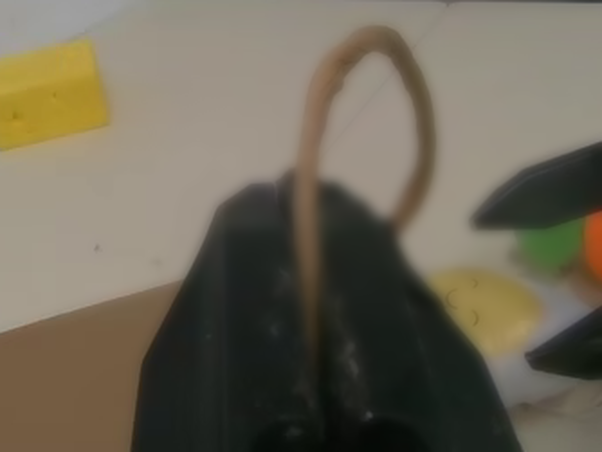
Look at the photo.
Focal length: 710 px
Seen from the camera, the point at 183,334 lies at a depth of 6.7 cm.
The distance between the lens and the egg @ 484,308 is 28.7 cm.
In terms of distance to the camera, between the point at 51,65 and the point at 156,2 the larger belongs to the point at 156,2.
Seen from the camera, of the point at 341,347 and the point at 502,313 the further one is the point at 502,313.
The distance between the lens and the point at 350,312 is 6.7 cm.
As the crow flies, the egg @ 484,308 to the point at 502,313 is 0.7 cm.
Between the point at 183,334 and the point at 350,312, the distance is 1.6 cm.
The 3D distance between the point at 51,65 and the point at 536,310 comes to 44.0 cm.
